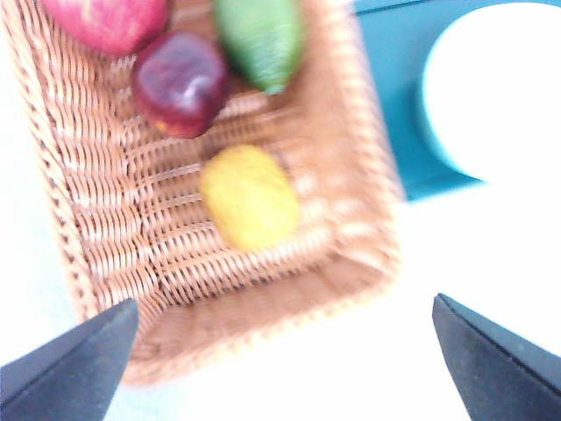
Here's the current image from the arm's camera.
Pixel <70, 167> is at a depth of 23.5 cm.
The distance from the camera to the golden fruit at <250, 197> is 23.7 cm.
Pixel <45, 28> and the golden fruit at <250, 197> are 16.4 cm apart.
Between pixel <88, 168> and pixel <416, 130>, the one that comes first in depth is pixel <88, 168>.
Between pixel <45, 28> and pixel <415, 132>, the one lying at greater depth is pixel <415, 132>.
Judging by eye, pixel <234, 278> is 28.4 cm from the camera.
